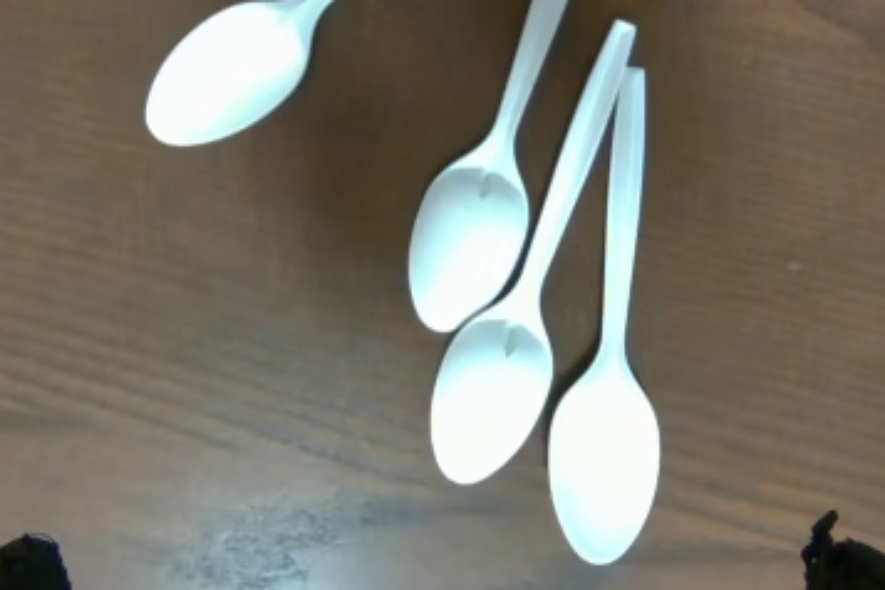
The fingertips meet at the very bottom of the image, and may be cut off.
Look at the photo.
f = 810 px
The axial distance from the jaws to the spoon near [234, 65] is 8 inches.
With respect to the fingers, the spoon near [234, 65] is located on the left.
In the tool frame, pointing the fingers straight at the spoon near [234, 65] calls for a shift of 3 inches to the left and 1 inch up.
